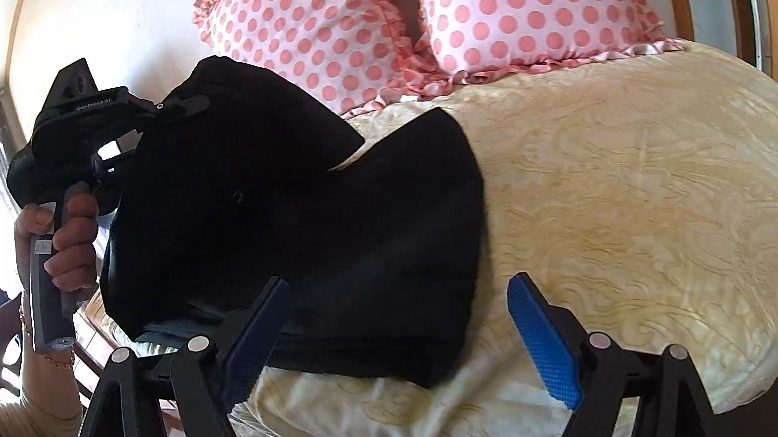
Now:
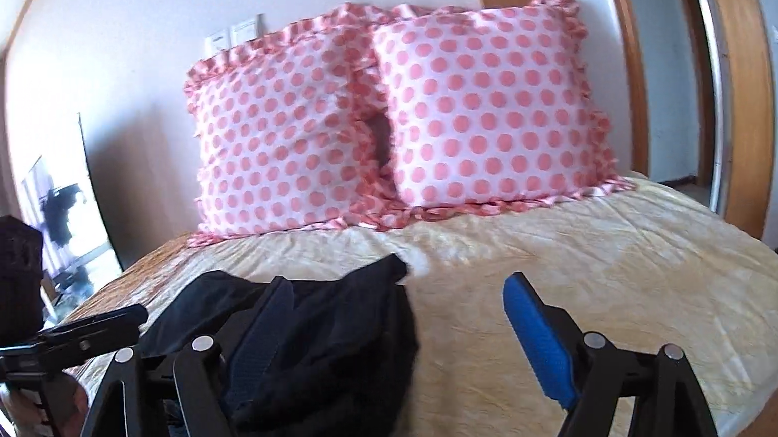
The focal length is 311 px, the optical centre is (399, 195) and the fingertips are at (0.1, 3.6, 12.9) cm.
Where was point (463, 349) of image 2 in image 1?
[546, 191]
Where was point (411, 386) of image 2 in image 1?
[488, 239]
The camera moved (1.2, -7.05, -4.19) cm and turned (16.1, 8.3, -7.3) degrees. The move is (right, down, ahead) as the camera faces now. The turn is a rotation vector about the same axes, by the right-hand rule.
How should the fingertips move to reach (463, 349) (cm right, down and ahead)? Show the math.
Same point in image 1: (546, 191)
Lens distortion: too large to triangulate
Depth ≈ 24.1 cm
Right of the camera ≈ 5.6 cm
Down from the camera ≈ 13.4 cm
From the fingertips = (right, down, depth) − fingertips = (5.6, 13.4, 24.1) − (0.1, 3.6, 12.9) = (5.5, 9.8, 11.2) cm
Between the fingers? no
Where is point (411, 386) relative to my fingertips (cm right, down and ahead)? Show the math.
Same point in image 1: (488, 239)
Lens distortion: too large to triangulate
Depth ≈ 21.3 cm
Right of the camera ≈ 0.9 cm
Down from the camera ≈ 15.2 cm
From the fingertips = (right, down, depth) − fingertips = (0.9, 15.2, 21.3) − (0.1, 3.6, 12.9) = (0.8, 11.6, 8.4) cm
Between the fingers? no
